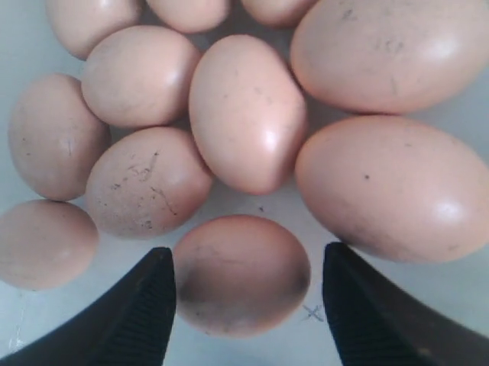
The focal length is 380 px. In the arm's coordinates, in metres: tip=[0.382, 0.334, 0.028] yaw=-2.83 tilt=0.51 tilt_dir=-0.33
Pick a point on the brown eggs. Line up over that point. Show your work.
Brown eggs: at (240, 278)
Where the gripper would land: (248, 273)
Gap right in the image ≈ 0.000 m
Gap up in the image ≈ 0.001 m
Image right, in the arm's axes = (cos(yaw), sin(yaw)) = (cos(-2.83), sin(-2.83)) = (-0.952, -0.307)
Image up, in the arm's axes = (-sin(yaw), cos(yaw)) = (0.307, -0.952)
Move = gap right × image right + gap up × image up = 0.000 × (-0.952, -0.307) + 0.001 × (0.307, -0.952) = (0.000, -0.001) m
Target = tip + move = (0.382, 0.334) + (0.000, -0.001) = (0.382, 0.333) m
Length of the move = √(0.000² + (-0.001)²) = 0.001 m
Lined up before moving (within 0.02 m)? 0.001 < 0.02, so yes
